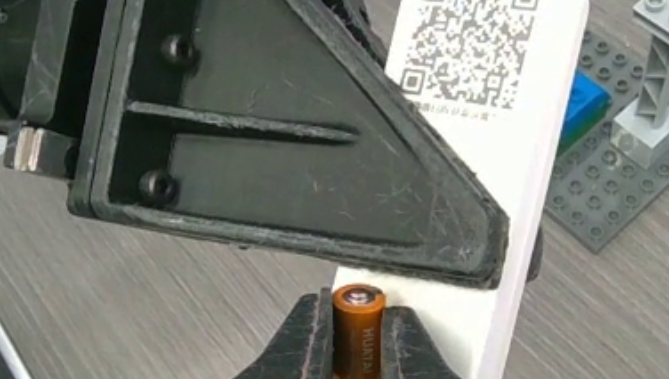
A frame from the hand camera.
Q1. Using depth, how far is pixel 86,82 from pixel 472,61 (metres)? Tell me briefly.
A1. My estimate is 0.083 m.

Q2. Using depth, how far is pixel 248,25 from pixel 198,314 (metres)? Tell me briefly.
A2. My estimate is 0.386 m.

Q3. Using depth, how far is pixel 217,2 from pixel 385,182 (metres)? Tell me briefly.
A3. My estimate is 0.058 m.

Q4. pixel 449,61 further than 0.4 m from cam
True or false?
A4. false

